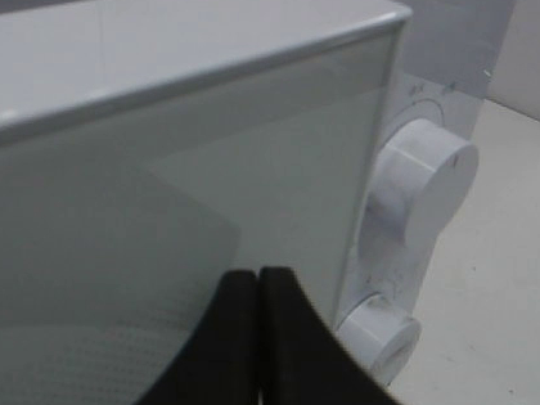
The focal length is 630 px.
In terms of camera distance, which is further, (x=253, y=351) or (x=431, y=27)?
(x=431, y=27)

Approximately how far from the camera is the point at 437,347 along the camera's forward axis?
38.6 centimetres

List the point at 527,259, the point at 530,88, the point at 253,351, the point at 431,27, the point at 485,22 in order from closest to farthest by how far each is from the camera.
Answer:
the point at 253,351, the point at 431,27, the point at 485,22, the point at 527,259, the point at 530,88

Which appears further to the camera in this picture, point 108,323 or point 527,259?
point 527,259

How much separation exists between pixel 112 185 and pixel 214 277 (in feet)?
0.117

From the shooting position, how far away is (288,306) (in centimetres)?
10.1

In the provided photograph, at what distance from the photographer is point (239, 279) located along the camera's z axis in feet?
0.368

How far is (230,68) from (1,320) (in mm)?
51

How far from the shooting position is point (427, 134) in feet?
0.638

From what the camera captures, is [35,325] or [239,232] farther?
[239,232]

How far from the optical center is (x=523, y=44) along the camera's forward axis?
622mm

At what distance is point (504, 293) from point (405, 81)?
287 millimetres

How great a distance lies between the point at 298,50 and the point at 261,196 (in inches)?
1.12

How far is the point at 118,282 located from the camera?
105mm

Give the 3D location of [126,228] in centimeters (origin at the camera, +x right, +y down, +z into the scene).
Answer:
(-2.3, 0.4, 10.0)

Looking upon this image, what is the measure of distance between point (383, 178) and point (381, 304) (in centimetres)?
6.5

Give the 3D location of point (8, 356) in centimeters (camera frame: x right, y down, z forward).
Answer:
(-4.0, 2.3, 9.6)

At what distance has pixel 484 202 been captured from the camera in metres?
0.511

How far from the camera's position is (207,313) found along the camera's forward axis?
3.96 inches

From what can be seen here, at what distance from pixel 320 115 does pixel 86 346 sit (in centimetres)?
5.9

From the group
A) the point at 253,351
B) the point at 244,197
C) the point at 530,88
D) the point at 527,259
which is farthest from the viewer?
the point at 530,88

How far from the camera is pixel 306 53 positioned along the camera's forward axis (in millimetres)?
109

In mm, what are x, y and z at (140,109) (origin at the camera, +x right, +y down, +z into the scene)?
(-19, -13, 91)
